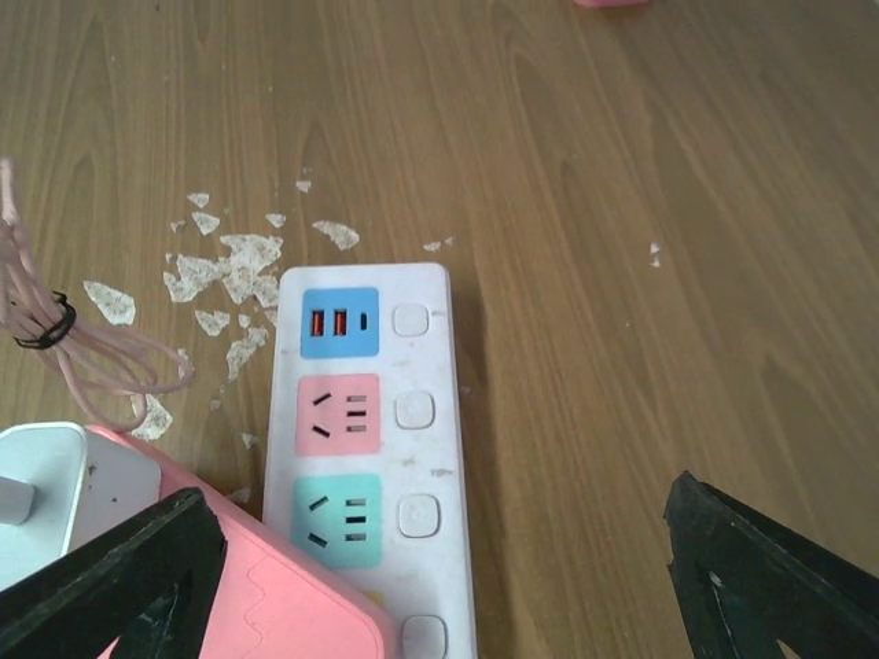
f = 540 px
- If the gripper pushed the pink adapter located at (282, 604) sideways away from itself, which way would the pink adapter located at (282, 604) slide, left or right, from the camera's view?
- left
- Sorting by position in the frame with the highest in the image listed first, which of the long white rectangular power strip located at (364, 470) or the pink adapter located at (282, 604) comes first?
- the long white rectangular power strip
